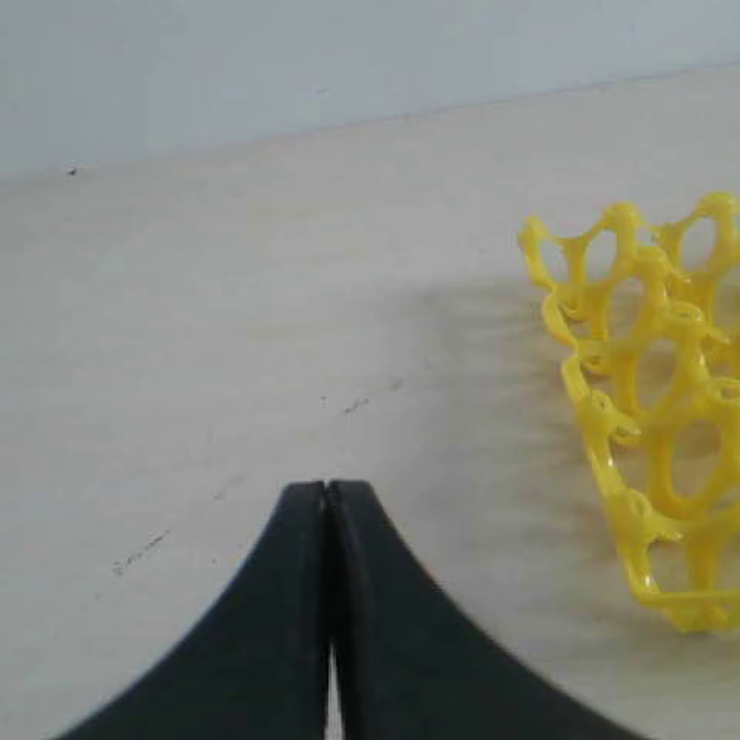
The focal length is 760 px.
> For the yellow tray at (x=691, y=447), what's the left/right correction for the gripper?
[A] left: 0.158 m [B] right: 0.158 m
B
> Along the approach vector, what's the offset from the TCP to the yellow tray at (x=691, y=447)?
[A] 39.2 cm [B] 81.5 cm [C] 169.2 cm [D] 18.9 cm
D
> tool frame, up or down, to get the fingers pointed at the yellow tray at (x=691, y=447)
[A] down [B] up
A
